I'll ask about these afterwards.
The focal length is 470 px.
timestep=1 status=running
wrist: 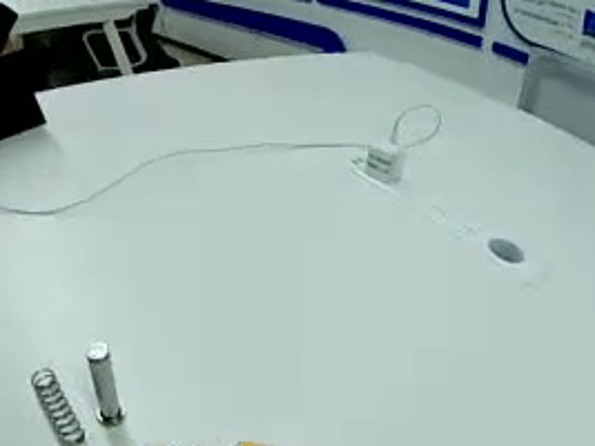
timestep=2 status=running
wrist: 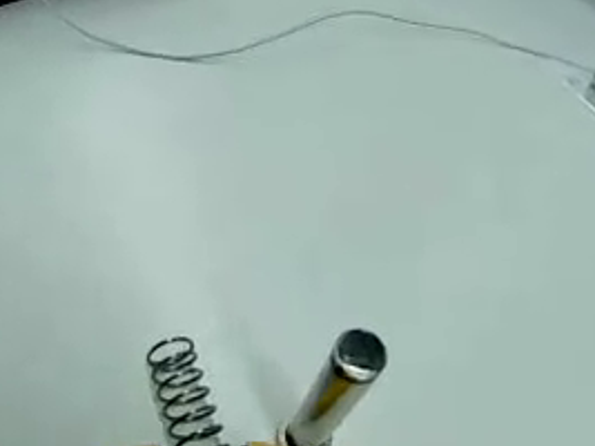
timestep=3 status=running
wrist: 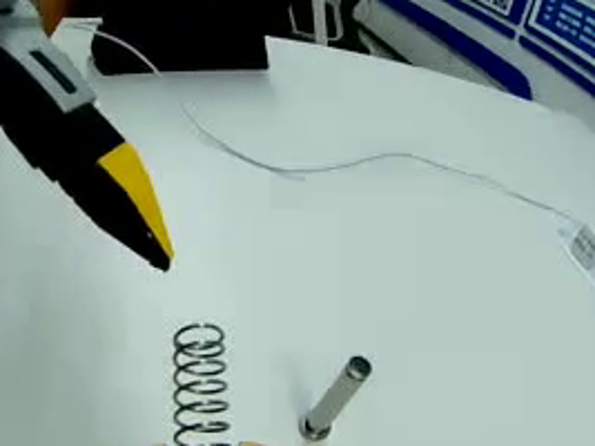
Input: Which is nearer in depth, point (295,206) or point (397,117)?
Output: point (295,206)
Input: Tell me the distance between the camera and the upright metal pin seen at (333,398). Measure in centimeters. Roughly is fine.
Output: approximately 20 cm
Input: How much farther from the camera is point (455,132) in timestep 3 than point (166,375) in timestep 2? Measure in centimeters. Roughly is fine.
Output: 49 cm
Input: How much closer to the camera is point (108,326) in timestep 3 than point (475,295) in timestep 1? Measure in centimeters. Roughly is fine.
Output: 14 cm
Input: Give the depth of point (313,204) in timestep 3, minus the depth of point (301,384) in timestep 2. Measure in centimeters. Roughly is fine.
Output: 24 cm
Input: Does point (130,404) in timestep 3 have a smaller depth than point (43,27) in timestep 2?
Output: yep
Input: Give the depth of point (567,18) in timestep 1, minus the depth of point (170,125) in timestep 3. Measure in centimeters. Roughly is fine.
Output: 125 cm
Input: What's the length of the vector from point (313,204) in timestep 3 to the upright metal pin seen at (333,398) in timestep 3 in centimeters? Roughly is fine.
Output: approximately 20 cm
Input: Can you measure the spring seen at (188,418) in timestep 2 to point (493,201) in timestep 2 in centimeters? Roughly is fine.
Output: approximately 18 cm
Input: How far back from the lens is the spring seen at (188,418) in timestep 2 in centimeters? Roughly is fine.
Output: approximately 13 cm
